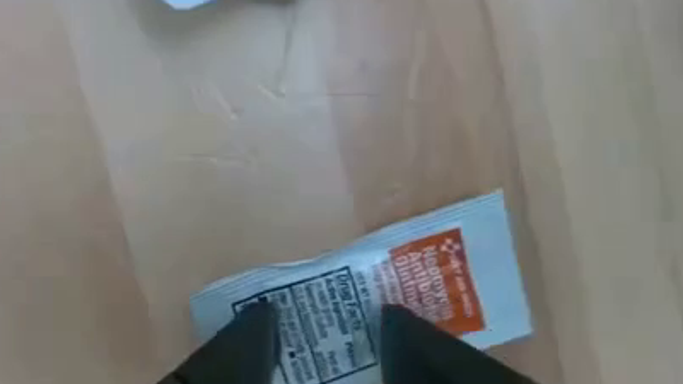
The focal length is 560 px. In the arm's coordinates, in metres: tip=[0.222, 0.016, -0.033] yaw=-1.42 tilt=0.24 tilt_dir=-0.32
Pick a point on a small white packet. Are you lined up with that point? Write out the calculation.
Small white packet: at (436, 263)
Going straight down, the gripper lands at: (326, 321)
Gap right in the image ≈ 0.016 m
Gap up in the image ≈ 0.014 m
Image right, in the arm's axes = (cos(yaw), sin(yaw)) = (cos(-1.42), sin(-1.42)) = (0.150, -0.989)
Image up, in the arm's axes = (-sin(yaw), cos(yaw)) = (0.989, 0.150)
Move = gap right × image right + gap up × image up = 0.016 × (0.150, -0.989) + 0.014 × (0.989, 0.150) = (0.016, -0.014) m
Target = tip + move = (0.222, 0.016) + (0.016, -0.014) = (0.238, 0.002) m
Distance to move = √(0.016² + (-0.014)²) = 0.021 m
Lined up (within 0.02 m)? 0.021 ≥ 0.02, so no
